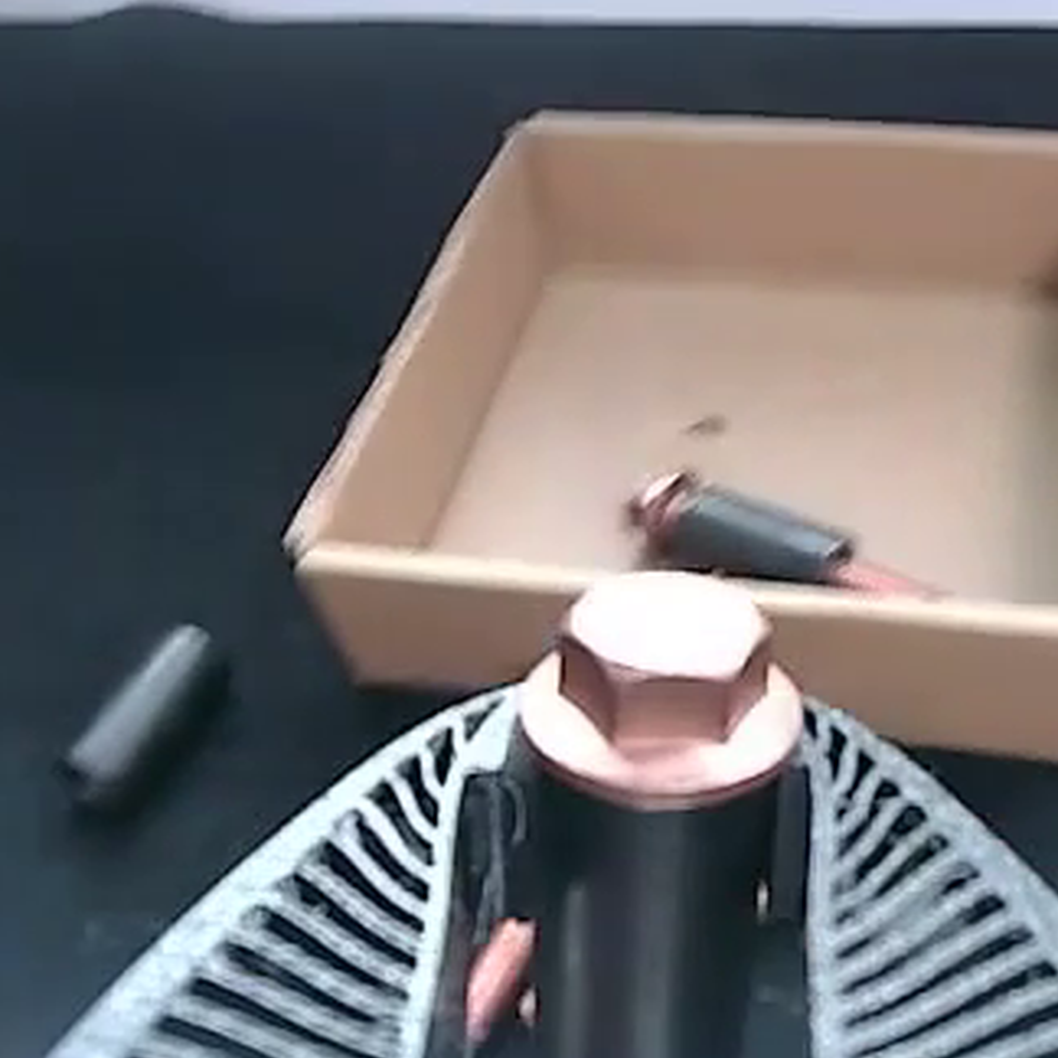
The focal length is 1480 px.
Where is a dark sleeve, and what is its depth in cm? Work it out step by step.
Position in the image: (145, 706)
Opposite edges: (79, 805), (212, 639)
Size in pixels = sqrt((212 - 79)^2 + (805 - 639)^2) = 213 px
Actual size ≈ 4.4 cm
Depth = focal length * actual size / size in pixels = 1480 * 4.4 / 213 = 30.6 cm
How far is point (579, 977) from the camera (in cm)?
12.2
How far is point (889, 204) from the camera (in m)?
0.397
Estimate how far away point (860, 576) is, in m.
0.323
